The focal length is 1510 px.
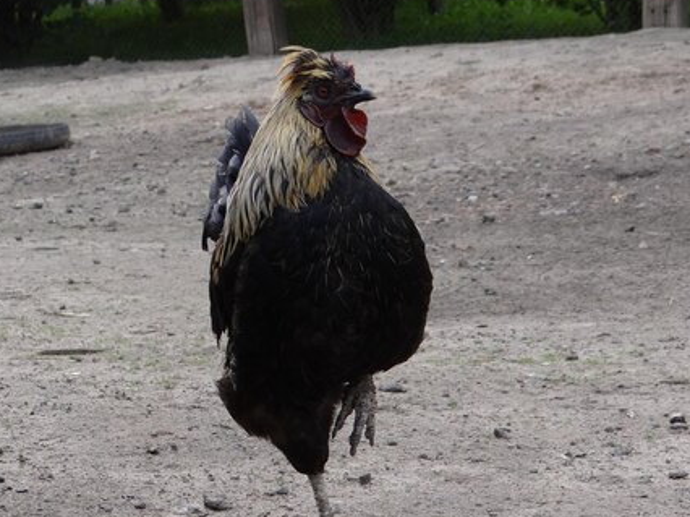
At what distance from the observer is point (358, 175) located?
4.23 metres

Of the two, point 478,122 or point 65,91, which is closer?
point 478,122

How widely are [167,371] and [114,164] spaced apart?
509 cm

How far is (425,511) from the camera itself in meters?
4.80

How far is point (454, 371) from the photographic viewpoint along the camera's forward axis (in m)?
6.38

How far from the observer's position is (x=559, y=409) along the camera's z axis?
19.1ft

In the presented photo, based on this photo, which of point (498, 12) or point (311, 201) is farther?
point (498, 12)

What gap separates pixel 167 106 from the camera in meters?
13.0

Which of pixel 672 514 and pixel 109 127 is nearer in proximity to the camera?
pixel 672 514

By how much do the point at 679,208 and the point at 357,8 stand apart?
27.1 ft

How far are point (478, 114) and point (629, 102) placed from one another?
43.8 inches

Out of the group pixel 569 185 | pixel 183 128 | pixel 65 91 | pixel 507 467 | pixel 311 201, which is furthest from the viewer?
pixel 65 91

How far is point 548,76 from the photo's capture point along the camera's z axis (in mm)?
11922

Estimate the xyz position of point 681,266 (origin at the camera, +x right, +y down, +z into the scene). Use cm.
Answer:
(177, 4, 804)

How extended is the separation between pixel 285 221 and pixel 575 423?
1953 millimetres

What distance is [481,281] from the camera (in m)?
8.02

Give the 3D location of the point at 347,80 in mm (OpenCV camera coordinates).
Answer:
(7, -505, 4288)

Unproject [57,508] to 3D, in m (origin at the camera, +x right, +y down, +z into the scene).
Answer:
(-0.93, 0.81, 4.84)

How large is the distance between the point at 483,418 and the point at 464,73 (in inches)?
279

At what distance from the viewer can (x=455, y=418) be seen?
5.71m

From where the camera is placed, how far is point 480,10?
16.4 m

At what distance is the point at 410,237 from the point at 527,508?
1064 mm

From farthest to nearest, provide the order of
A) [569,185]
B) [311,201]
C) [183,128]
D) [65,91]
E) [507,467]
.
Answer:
1. [65,91]
2. [183,128]
3. [569,185]
4. [507,467]
5. [311,201]
